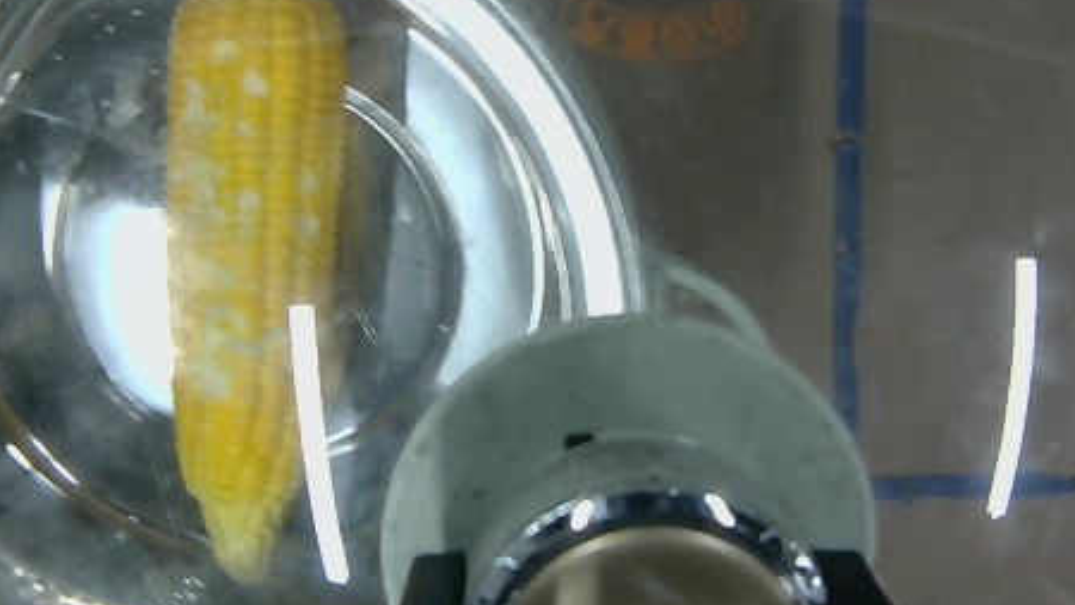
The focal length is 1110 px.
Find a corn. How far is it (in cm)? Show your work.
Pixel: (259, 51)
Opposite edges: (170, 279), (330, 279)
Size in the image = 330 - 170 = 160 px
Real size: about 4.4 cm
Distance from the camera = focal length * real size / size in the image = 1110 * 4.4 / 160 = 30.5 cm
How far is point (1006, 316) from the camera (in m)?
0.409
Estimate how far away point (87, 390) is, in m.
0.325
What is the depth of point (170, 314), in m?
0.312
